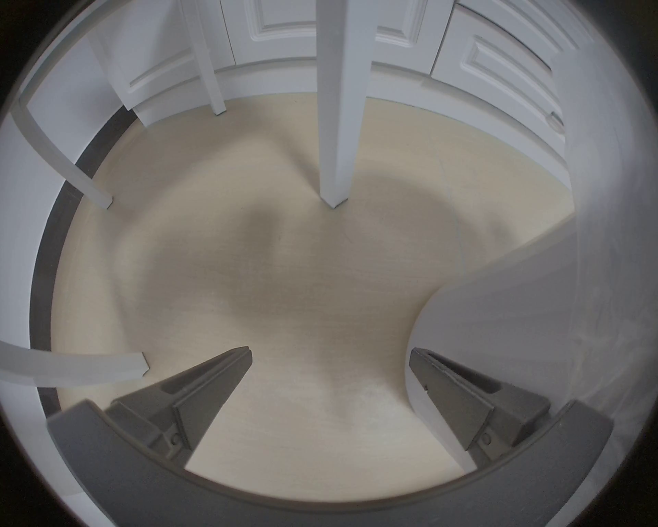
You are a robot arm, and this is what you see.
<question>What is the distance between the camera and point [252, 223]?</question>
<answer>19.8 cm</answer>
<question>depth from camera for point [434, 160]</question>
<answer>24.6 cm</answer>
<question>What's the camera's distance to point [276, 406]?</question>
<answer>14.3 cm</answer>
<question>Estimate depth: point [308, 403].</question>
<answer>14.5 cm</answer>
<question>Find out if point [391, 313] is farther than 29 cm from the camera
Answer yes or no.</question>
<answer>No</answer>
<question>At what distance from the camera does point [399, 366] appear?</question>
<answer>15.8 cm</answer>
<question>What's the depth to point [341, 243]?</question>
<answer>19.5 cm</answer>
